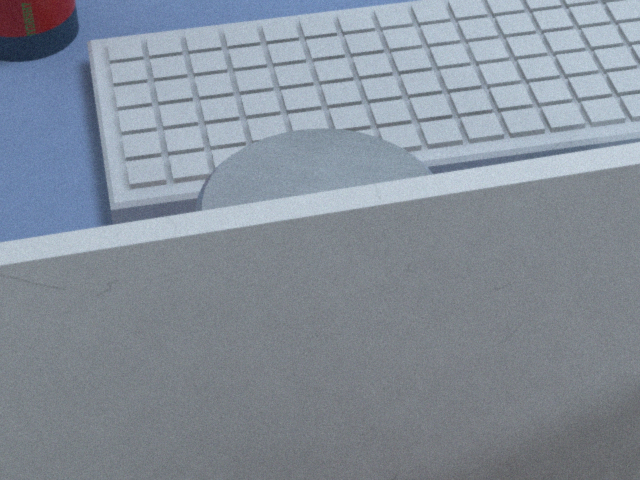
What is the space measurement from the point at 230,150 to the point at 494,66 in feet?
0.449

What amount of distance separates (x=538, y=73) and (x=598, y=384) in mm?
347

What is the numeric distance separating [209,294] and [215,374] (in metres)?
0.026

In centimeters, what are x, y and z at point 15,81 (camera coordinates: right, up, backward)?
(-14.9, 7.8, -74.9)

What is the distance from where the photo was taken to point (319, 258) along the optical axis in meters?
0.342

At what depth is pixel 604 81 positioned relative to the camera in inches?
28.04

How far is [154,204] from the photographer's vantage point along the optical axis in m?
0.659

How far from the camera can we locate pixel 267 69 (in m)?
0.724

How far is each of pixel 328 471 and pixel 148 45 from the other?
0.391 metres

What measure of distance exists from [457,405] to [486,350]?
0.064 ft

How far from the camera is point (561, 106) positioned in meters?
0.698

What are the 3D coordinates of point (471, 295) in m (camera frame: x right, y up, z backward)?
(0.036, -0.013, -0.361)

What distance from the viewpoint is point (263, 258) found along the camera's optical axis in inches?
13.31

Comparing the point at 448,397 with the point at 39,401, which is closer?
the point at 39,401

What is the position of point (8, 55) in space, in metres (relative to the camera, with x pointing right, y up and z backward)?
(-0.155, 0.092, -0.759)

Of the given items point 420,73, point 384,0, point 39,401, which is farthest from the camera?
point 384,0

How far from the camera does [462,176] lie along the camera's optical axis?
0.342m

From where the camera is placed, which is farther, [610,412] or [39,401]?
[610,412]

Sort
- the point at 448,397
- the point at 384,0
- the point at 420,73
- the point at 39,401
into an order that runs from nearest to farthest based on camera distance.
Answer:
the point at 39,401, the point at 448,397, the point at 420,73, the point at 384,0

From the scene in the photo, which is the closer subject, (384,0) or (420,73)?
(420,73)

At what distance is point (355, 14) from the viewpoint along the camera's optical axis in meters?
0.758

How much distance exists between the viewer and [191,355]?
1.158 feet

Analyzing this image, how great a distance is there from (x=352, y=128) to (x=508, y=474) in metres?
0.305
